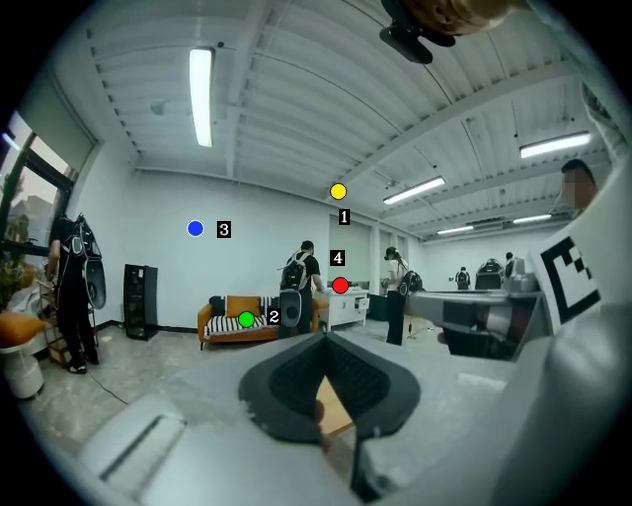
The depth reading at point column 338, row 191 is 8.6 feet.
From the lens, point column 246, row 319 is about 6.2 feet away.
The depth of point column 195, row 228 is 6.3 feet.
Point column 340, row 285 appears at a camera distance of 11.2 feet.
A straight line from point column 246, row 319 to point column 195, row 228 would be 5.5 feet long.
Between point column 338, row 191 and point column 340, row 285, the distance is 6.8 feet.
